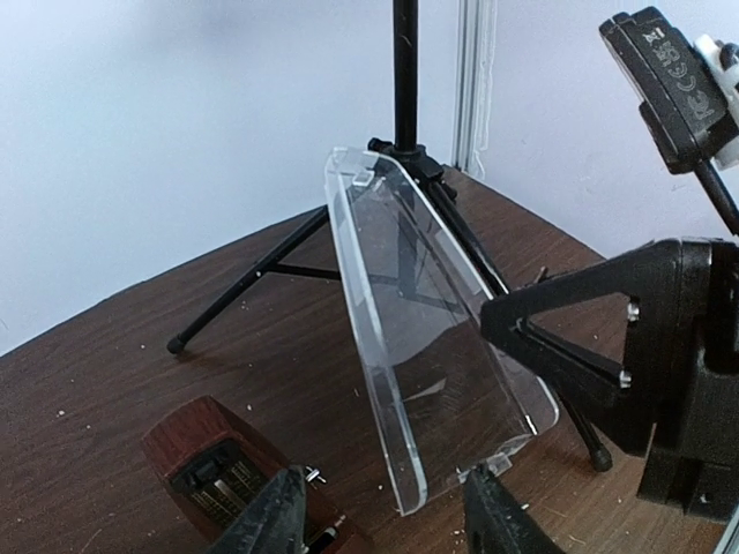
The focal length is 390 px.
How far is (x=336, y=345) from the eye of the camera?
41.7 centimetres

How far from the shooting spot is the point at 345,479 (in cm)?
30.6

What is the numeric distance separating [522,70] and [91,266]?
0.741 m

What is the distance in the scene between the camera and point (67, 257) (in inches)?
16.63

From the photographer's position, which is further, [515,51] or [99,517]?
[515,51]

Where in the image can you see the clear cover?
[427, 347]

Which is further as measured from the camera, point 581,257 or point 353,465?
point 581,257

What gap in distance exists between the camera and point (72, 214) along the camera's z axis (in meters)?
0.401

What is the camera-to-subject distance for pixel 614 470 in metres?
0.290

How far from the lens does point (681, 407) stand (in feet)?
0.231

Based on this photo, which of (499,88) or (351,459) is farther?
(499,88)

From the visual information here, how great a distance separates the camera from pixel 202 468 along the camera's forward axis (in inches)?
5.05

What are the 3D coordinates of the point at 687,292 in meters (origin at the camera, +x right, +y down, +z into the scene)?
(0.079, 0.001, 0.078)

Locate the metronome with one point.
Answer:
[214, 473]

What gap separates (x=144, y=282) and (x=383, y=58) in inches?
19.97

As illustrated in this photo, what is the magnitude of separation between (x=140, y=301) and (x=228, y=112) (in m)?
0.290

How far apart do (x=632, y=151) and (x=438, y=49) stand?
1.208ft

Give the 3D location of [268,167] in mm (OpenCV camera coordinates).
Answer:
(-168, -181, 547)

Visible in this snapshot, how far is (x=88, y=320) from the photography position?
1.482 feet
